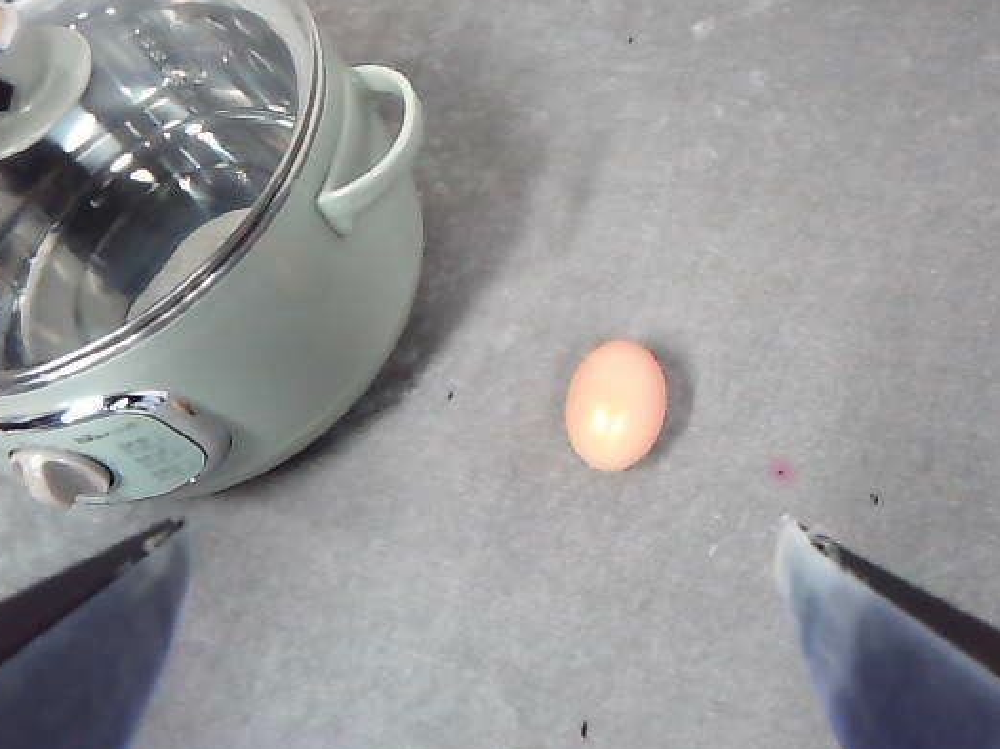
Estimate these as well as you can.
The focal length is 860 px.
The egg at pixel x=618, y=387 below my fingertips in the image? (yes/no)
no
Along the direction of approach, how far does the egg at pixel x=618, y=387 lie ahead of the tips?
22.0 cm
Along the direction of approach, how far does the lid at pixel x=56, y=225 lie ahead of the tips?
35.2 cm
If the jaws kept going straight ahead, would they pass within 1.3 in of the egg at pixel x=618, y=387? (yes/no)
no
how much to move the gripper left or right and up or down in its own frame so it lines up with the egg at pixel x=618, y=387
4.8 cm to the right / 6.3 cm down
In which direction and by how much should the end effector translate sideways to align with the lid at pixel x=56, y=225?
24.3 cm to the left
